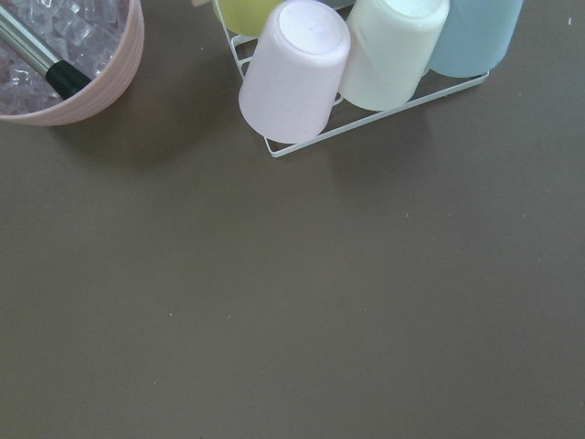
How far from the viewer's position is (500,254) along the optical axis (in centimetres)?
39.8

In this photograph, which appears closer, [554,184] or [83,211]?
[554,184]

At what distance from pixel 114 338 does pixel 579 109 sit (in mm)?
503

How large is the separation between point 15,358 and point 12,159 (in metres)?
0.202

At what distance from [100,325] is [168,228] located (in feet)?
0.376

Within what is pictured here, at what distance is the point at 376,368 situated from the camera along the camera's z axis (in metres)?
0.392

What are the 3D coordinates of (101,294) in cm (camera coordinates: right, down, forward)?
(-18.9, 7.2, 41.8)

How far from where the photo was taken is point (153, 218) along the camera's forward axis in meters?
0.425

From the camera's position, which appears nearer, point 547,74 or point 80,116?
point 80,116

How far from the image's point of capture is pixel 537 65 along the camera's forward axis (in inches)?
16.54

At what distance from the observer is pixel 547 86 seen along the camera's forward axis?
0.417 meters

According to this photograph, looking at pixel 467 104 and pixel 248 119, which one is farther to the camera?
pixel 467 104

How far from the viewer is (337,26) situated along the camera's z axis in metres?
0.278

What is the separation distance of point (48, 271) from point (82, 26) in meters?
0.239

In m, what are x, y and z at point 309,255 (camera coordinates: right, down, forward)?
(0.016, 0.032, 0.410)

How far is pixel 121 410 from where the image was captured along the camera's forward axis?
1.320 ft

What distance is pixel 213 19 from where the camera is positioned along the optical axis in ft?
1.473

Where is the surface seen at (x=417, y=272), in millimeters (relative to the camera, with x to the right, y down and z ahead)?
(117, 47, 401)

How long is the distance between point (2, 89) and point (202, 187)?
211mm

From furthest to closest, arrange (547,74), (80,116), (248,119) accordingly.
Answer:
(547,74) → (80,116) → (248,119)

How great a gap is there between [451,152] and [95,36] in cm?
35.6

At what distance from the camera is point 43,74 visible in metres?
0.369

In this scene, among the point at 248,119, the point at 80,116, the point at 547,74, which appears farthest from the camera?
the point at 547,74
